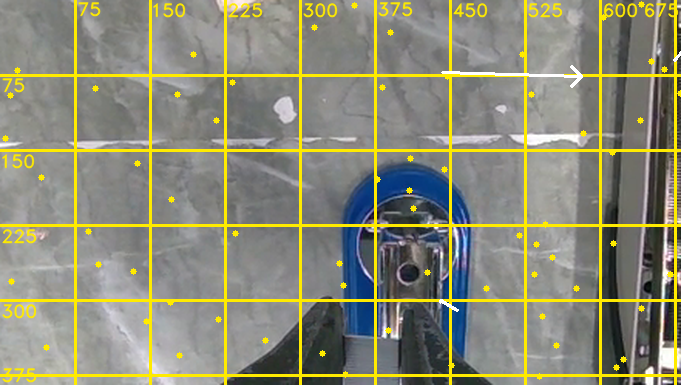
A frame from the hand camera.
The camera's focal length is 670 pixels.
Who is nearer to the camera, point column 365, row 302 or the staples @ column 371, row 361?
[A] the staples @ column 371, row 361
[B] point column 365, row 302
[A] the staples @ column 371, row 361
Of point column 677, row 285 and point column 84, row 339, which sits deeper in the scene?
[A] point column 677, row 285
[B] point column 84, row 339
[B] point column 84, row 339
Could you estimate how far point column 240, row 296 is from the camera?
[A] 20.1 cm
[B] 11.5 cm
[A] 20.1 cm
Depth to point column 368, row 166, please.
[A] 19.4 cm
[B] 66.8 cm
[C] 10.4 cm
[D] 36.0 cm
[A] 19.4 cm
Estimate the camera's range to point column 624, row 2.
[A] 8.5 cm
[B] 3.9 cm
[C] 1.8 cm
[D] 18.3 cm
[D] 18.3 cm
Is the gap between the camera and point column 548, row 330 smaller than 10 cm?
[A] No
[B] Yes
[A] No
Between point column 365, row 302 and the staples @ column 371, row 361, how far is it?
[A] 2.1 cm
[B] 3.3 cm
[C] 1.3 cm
[B] 3.3 cm
